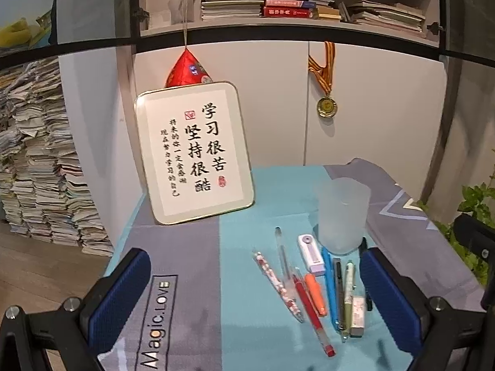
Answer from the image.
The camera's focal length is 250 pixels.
Input: the framed sign near 194,154 or the orange pen near 313,287 nearer to camera
Use a full sentence.
Output: Between the framed sign near 194,154 and the orange pen near 313,287, the one that comes first in depth is the orange pen.
Input: What's the as-the-crow-flies distance from the framed sign near 194,154 to the orange pen near 313,287? I need it in metres. Use a full sentence.
Output: Between the framed sign near 194,154 and the orange pen near 313,287, the distance is 0.292 meters.
Input: Judging by the image, how wide do you think the framed sign near 194,154 is? I need it in metres. Use a full sentence.
Output: The true width of the framed sign near 194,154 is 0.188 meters.
